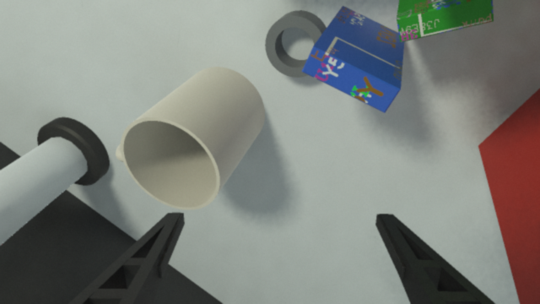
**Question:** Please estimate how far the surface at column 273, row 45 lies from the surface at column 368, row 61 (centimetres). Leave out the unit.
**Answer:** 10.5

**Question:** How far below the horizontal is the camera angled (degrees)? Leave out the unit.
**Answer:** 52

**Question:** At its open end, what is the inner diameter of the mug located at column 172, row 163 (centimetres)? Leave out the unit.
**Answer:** 7.9

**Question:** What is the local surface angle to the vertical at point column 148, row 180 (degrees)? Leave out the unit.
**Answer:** 0

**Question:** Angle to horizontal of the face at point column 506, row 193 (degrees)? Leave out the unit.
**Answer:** 90

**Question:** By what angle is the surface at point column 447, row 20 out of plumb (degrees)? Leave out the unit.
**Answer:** 90

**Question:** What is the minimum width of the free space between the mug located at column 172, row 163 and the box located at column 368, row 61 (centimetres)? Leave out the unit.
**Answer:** 9.1

